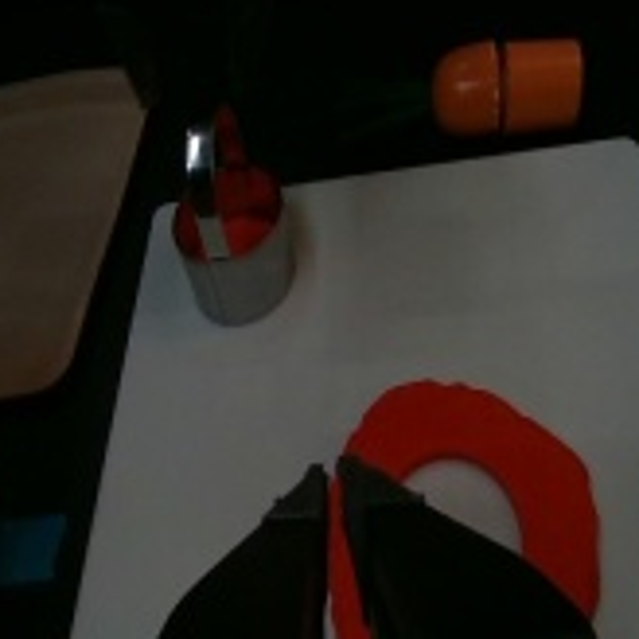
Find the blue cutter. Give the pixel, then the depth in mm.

not in frame

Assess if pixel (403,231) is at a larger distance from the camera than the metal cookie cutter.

yep

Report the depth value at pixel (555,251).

322 mm

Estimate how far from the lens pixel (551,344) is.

294 mm

